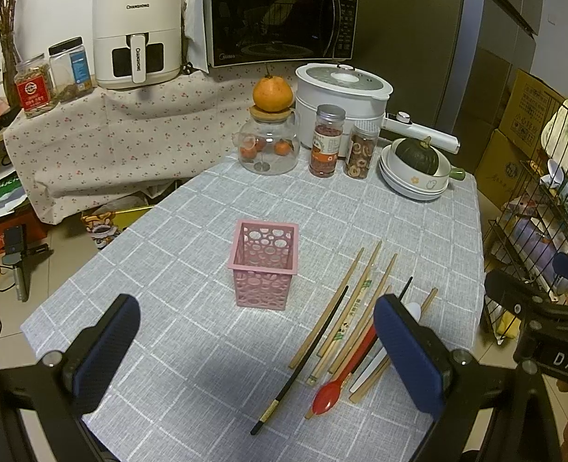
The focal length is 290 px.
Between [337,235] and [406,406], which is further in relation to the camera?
[337,235]

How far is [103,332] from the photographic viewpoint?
0.076 meters

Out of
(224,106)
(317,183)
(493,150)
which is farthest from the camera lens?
(493,150)

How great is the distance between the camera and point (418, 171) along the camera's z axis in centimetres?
52.7

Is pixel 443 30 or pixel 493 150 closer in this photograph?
pixel 443 30

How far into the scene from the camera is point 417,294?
1.378 ft

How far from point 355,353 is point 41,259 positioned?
91.5cm

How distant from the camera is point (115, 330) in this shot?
8.2cm

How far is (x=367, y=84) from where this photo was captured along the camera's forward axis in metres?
0.582

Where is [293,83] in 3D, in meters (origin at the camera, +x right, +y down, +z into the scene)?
(0.038, -0.436, 0.770)

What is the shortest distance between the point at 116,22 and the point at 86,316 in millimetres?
620

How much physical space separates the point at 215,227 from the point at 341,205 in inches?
9.61

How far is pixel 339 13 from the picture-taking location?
24.51 inches

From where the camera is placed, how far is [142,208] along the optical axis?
2.216ft

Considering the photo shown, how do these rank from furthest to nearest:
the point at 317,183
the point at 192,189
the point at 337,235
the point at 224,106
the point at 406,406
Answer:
1. the point at 224,106
2. the point at 317,183
3. the point at 192,189
4. the point at 337,235
5. the point at 406,406

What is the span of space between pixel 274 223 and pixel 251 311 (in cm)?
12.5

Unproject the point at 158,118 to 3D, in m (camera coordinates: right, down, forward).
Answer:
(-0.322, -0.293, 0.646)

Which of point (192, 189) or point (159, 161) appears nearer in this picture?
point (192, 189)

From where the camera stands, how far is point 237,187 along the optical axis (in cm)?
55.9

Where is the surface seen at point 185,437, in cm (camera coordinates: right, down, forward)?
(-10.5, 24.1, 25.0)

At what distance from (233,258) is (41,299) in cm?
69.3

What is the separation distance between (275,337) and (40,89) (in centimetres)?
73.2

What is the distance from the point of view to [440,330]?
37.3cm
